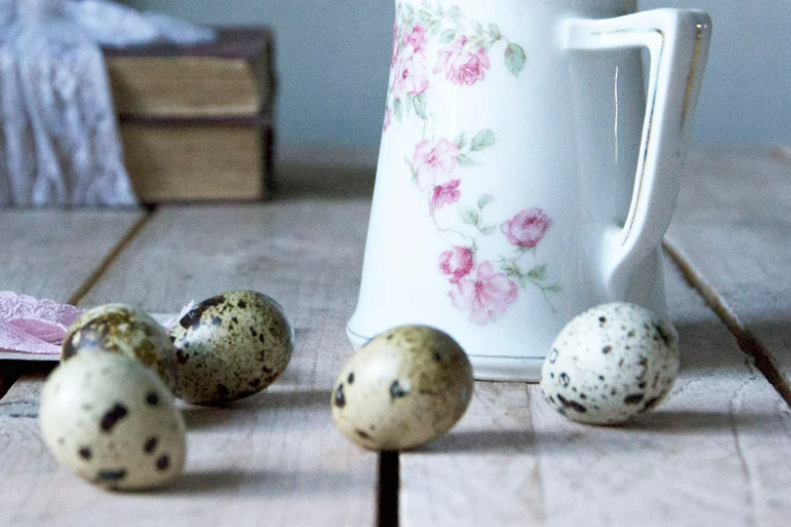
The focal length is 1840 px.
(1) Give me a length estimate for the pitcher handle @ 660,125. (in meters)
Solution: 0.068 m, roughly.
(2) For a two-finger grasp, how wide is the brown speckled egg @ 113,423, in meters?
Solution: Looks like 0.025 m.
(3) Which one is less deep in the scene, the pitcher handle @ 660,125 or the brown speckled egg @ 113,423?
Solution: Going with the brown speckled egg.
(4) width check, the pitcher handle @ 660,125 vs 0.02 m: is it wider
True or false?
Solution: True.
